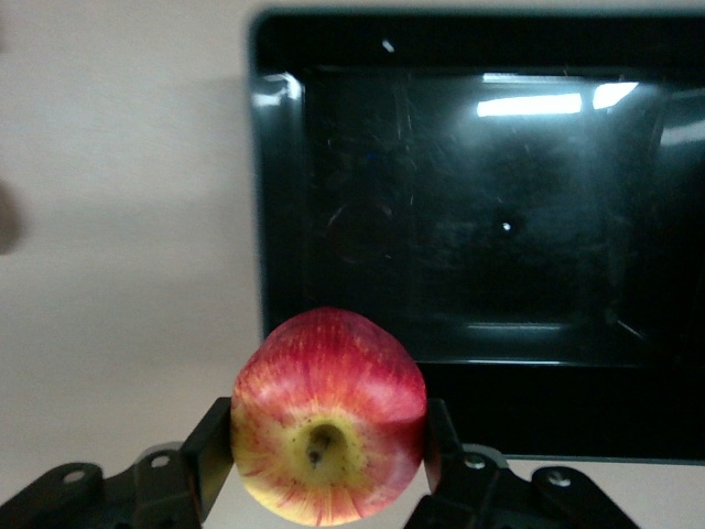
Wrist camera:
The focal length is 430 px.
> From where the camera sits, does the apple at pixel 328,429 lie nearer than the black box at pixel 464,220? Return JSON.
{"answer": true}
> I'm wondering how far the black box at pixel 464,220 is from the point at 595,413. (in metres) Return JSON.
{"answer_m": 0.17}
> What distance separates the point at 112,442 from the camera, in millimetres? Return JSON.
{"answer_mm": 387}
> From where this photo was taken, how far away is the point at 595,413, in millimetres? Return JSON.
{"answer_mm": 303}
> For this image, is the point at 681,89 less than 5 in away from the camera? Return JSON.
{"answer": false}
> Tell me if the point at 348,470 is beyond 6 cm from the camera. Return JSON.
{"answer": true}
